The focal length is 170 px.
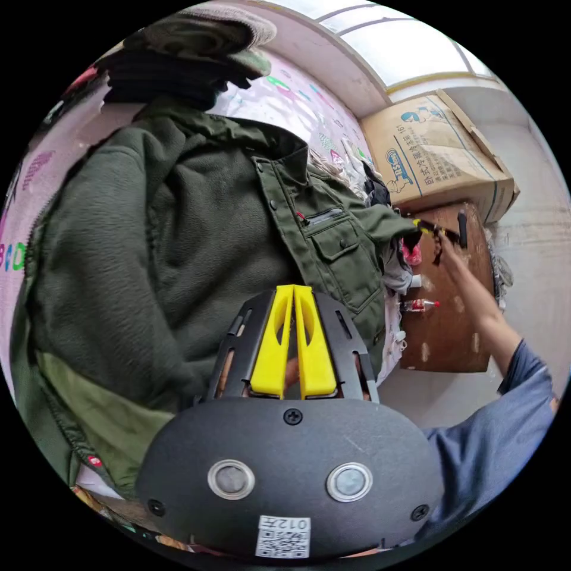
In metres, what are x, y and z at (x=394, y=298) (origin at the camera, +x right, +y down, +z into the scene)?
(0.675, 0.046, 0.938)

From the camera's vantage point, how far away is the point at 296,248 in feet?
1.074

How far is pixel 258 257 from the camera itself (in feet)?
0.957

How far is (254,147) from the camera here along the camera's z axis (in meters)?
0.285

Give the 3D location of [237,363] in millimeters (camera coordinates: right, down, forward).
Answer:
(-23, 33, 70)

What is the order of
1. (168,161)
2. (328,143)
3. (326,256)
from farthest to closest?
1. (328,143)
2. (326,256)
3. (168,161)

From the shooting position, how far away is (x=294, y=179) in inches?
13.55

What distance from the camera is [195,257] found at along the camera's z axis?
22.5 cm

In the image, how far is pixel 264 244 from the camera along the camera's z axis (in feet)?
0.969

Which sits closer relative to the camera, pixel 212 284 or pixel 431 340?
pixel 212 284

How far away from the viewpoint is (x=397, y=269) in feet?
2.413

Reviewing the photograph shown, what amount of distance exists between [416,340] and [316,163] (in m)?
1.268

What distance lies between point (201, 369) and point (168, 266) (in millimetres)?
157

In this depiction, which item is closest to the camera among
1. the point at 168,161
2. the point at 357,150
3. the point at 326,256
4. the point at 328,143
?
the point at 168,161

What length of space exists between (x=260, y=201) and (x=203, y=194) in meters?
0.109

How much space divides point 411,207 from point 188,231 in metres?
1.399

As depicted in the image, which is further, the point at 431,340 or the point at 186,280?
the point at 431,340

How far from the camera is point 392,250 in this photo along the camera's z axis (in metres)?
0.685

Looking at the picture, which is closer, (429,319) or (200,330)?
(200,330)

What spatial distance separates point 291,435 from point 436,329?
1.345 m

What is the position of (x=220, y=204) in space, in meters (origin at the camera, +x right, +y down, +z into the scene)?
(-0.112, -0.143, 0.244)

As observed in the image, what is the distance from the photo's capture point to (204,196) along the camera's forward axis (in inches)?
8.78

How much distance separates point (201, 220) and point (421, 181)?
54.79 inches
